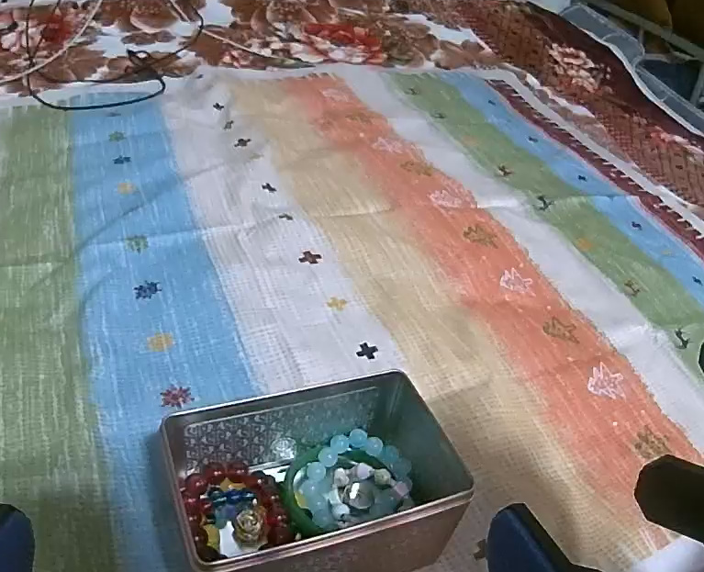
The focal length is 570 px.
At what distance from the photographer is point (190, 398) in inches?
14.30

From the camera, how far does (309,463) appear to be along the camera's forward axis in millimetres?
330

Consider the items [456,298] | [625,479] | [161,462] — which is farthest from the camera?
[456,298]

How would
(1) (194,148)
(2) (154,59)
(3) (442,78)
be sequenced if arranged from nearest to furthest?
(1) (194,148) → (2) (154,59) → (3) (442,78)

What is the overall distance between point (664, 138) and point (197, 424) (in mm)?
1079

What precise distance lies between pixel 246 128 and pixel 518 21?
2.716 ft

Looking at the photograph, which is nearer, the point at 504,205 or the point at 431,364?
the point at 431,364

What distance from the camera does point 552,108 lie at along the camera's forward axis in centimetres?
99.9

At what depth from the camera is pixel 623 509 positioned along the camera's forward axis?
0.332 metres

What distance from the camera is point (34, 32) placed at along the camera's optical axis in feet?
2.769

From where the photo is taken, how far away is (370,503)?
0.316 meters

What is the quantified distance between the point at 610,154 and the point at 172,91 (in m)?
0.711

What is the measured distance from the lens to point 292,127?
0.708m

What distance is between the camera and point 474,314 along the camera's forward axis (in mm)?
478

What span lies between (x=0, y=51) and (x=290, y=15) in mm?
536

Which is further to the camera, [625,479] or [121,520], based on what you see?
[625,479]

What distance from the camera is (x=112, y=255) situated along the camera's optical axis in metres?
0.462

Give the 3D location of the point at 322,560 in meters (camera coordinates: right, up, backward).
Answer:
(-0.011, -0.125, -0.237)

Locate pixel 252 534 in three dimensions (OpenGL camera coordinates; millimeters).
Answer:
(-53, -138, -288)

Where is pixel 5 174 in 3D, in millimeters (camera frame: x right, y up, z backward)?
(-384, 138, -545)

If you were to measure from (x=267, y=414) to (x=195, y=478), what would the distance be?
0.056 meters

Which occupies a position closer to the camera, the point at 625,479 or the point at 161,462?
the point at 161,462

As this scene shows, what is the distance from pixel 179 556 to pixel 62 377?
16.1 centimetres
